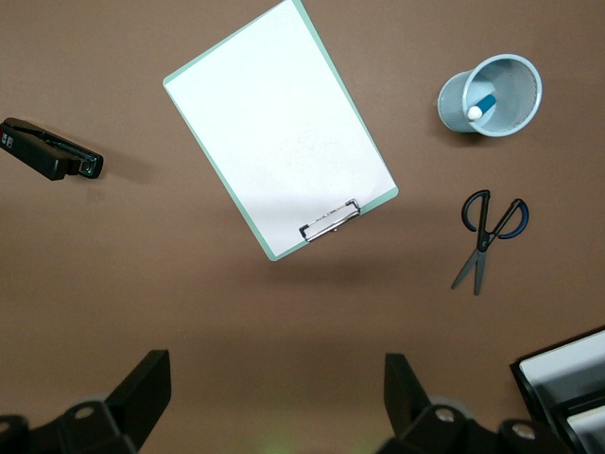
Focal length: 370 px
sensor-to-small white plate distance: small white plate not visible
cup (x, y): 452,112
